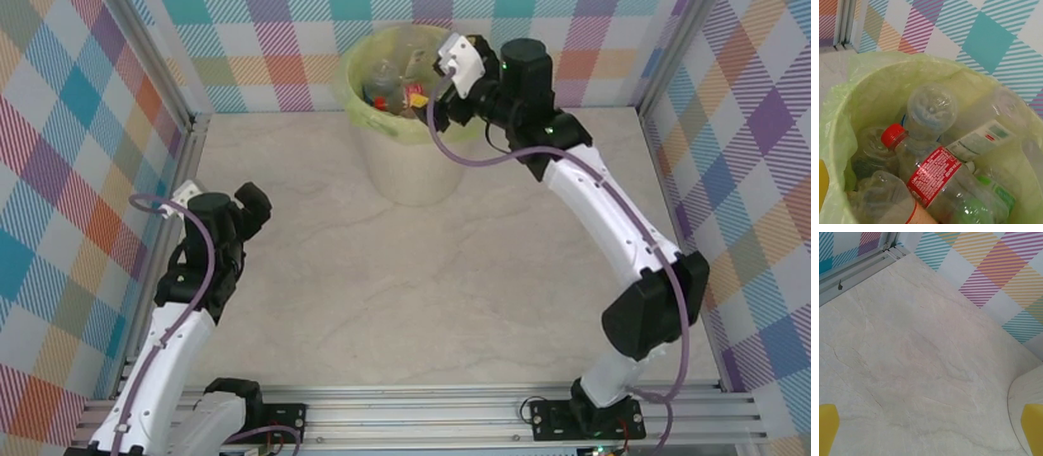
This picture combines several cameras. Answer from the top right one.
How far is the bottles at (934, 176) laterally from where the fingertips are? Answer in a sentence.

To be in line with the bottles at (934, 176), the fingertips should slide 0.8 cm to the left.

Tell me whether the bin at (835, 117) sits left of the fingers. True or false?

True

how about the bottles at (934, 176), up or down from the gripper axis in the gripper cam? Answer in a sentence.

To be aimed dead at the bottles at (934, 176), I should move in my camera view down.

